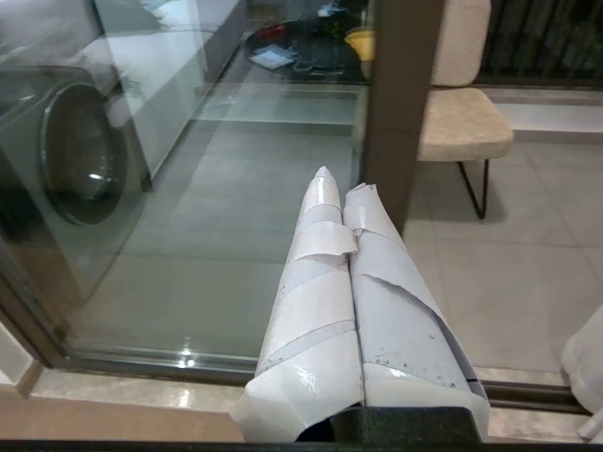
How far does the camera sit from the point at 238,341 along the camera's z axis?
114.4 centimetres

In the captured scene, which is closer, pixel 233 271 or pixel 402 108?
pixel 402 108

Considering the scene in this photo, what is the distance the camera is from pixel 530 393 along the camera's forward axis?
4.035 feet

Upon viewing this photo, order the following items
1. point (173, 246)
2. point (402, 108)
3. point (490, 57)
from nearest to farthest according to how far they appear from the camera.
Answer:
1. point (402, 108)
2. point (173, 246)
3. point (490, 57)

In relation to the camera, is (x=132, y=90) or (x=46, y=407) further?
(x=46, y=407)

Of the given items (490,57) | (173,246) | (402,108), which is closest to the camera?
(402,108)

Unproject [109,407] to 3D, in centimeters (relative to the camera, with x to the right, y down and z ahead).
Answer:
(-57.5, 54.4, 122.2)

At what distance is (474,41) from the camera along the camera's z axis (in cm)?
190.0

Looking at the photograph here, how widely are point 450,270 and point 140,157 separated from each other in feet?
4.297

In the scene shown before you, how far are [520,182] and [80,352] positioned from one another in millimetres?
2061

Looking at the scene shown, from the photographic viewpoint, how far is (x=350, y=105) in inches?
24.76

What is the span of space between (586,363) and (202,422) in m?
1.122

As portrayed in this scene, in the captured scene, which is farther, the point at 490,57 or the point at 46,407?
the point at 490,57

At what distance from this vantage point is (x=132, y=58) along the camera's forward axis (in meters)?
0.626

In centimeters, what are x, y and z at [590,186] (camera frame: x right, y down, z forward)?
(145.0, -19.9, 203.5)

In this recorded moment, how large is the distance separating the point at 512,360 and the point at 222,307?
0.995 m

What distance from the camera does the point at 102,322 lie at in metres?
1.156

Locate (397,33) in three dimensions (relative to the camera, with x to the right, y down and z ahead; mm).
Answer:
(126, -253, 542)

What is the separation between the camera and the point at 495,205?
76.69 inches

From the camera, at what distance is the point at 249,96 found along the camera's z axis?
2.107 feet

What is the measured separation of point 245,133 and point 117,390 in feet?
3.233

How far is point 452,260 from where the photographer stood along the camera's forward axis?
169.4 cm

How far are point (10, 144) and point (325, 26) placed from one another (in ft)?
2.024
